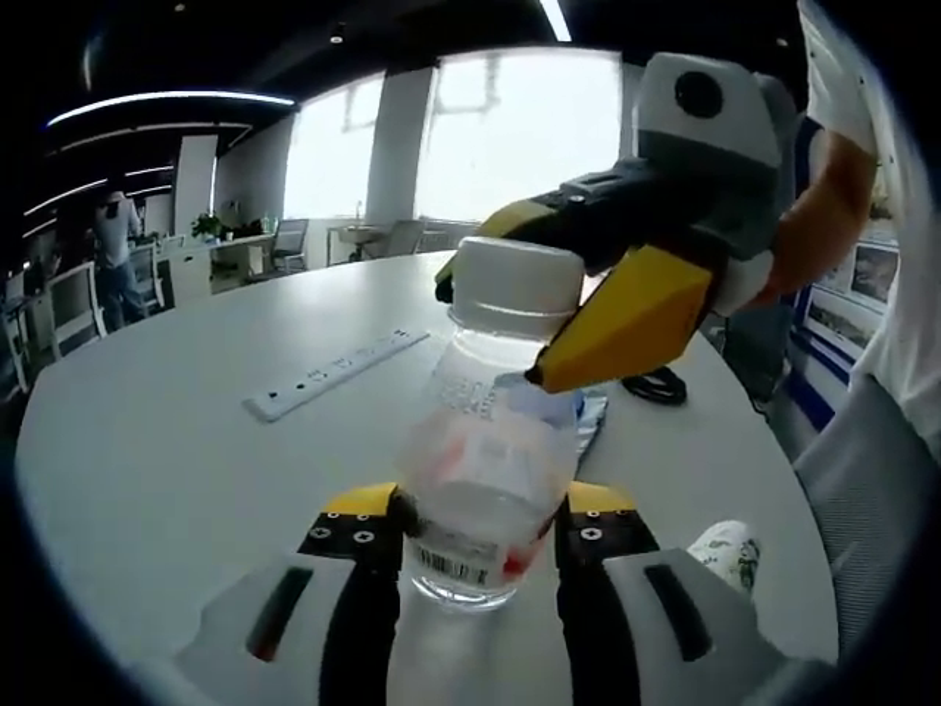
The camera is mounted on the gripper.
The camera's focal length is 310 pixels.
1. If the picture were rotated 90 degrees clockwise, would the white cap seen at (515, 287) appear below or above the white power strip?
below
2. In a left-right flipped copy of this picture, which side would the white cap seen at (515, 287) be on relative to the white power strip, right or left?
left
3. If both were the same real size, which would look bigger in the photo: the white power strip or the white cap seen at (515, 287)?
the white cap
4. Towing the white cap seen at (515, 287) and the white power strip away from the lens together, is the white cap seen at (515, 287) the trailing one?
yes
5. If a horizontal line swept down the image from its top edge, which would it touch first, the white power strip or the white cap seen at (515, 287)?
the white cap
